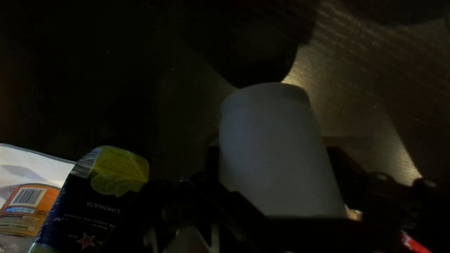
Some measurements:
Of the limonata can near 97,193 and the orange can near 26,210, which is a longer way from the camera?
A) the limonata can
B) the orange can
B
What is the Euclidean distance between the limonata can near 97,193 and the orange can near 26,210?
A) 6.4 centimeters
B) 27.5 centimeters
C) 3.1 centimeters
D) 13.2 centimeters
D
